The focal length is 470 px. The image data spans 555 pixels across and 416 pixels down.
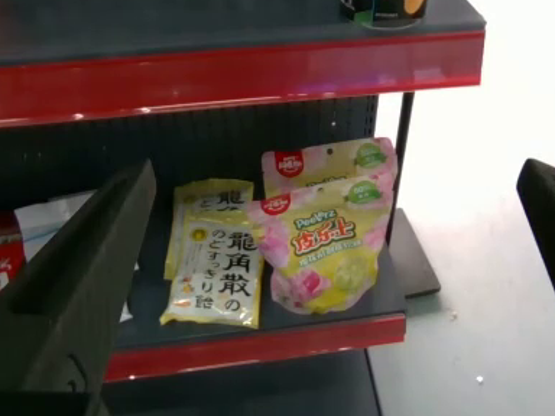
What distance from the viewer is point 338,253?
0.614 metres

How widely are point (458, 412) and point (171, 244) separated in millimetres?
791

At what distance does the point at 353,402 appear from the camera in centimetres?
101.0

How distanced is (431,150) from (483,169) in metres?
0.182

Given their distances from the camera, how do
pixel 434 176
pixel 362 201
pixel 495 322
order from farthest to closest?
pixel 434 176 > pixel 495 322 > pixel 362 201

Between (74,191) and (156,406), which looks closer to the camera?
(74,191)

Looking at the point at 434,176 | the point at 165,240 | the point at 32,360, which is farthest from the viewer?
the point at 434,176

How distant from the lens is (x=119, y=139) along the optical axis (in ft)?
2.545

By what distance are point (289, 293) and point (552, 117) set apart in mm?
1540

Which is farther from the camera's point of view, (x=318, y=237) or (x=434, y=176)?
(x=434, y=176)

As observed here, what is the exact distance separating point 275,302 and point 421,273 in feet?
2.455

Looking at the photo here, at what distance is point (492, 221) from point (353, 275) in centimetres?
95.8

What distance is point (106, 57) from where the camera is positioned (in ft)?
1.096

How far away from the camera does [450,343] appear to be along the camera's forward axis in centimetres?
119.2

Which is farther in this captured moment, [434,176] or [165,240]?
[434,176]

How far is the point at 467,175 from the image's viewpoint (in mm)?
1550

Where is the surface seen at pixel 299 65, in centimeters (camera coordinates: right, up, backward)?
(1.7, 10.5, -34.5)

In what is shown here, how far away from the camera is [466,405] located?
109.3cm

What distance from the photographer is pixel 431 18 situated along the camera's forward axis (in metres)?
0.355

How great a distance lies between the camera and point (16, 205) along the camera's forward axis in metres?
0.831

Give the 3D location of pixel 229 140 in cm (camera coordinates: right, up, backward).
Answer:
(-8.0, 11.3, -79.8)

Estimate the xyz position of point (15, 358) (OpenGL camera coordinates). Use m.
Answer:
(-0.037, -0.022, -0.070)

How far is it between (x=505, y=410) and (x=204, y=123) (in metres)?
0.938
